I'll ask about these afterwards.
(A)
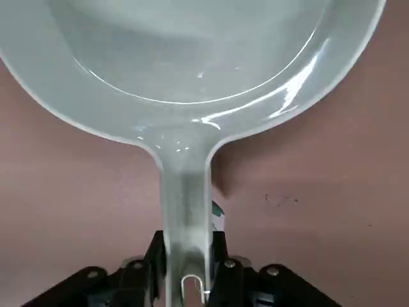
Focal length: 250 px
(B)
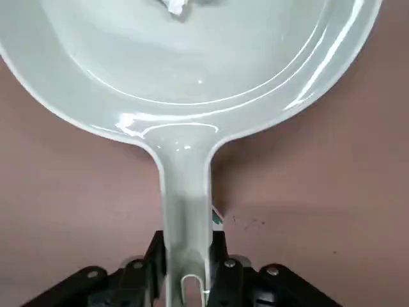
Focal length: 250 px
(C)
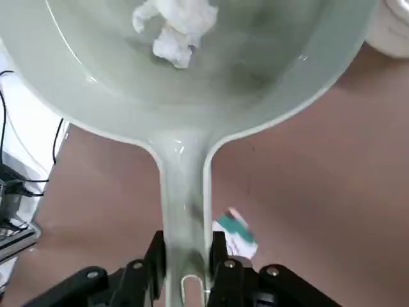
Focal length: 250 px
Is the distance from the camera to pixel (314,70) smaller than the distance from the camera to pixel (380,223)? Yep
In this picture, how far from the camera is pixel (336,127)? 41.1 cm
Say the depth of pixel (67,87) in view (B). 16.1 cm
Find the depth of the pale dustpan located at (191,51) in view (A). 18.4 cm
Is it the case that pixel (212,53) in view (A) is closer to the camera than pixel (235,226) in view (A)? Yep
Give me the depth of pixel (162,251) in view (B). 13.2 cm
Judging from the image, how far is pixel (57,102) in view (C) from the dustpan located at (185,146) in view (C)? 8.0 cm
